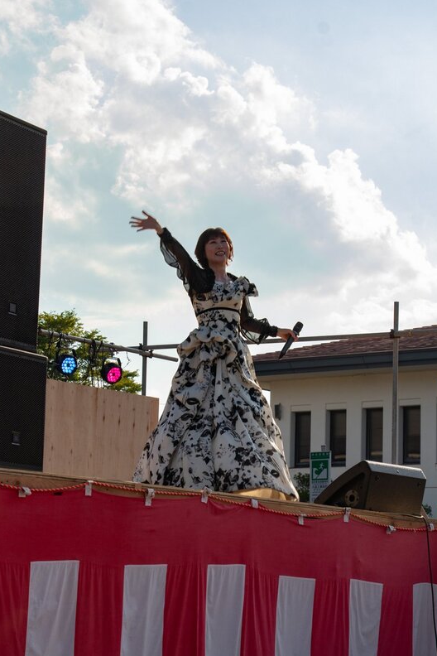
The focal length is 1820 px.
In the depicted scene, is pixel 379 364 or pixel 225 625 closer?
pixel 225 625

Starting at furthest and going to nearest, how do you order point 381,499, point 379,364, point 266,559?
1. point 379,364
2. point 381,499
3. point 266,559

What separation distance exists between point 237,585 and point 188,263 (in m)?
3.13

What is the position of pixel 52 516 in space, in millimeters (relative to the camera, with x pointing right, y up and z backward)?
(-726, -824, -7958)

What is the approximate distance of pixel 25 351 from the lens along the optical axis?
10.8m

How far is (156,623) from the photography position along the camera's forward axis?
855 cm

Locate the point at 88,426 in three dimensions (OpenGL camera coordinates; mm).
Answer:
(-1298, -983, -18241)

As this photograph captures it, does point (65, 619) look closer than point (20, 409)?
Yes

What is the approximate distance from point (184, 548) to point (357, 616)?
6.69ft

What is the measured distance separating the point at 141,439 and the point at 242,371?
7924mm

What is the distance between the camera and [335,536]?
34.2ft

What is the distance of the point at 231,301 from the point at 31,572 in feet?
14.5

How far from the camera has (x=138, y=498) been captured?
860cm

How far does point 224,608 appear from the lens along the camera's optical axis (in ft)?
30.0

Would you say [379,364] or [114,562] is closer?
[114,562]

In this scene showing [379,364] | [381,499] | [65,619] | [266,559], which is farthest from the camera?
[379,364]

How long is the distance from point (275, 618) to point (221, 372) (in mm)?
2306

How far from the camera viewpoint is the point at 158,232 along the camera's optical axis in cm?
1184

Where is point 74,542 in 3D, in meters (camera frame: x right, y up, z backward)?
(-0.64, -0.95, -8.06)

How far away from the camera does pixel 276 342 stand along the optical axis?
68.0 ft

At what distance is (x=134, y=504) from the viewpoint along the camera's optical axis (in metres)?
8.56

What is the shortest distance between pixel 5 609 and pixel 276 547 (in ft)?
8.34

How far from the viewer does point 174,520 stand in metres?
8.86
